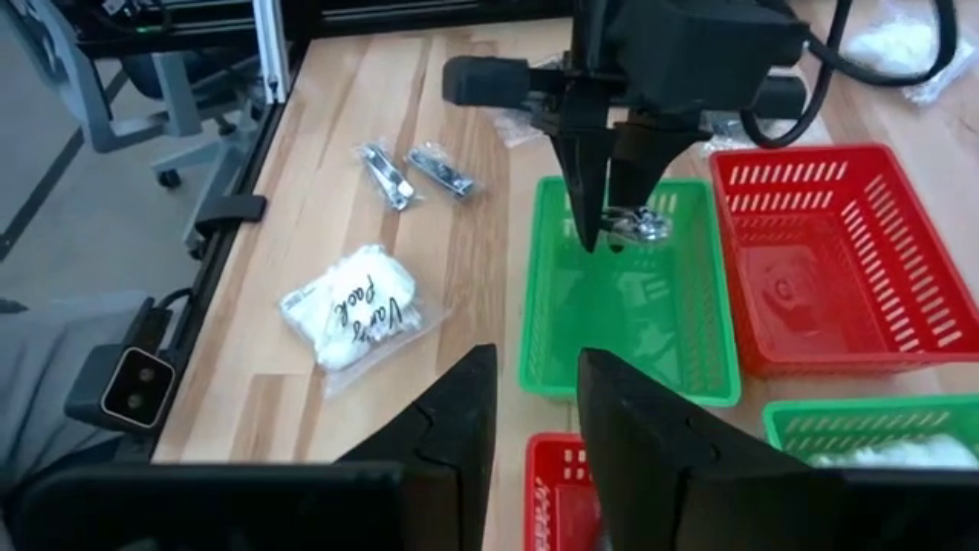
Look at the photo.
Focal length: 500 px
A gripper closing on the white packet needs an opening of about 8.1 centimetres.
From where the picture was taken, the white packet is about 34.1 centimetres away.
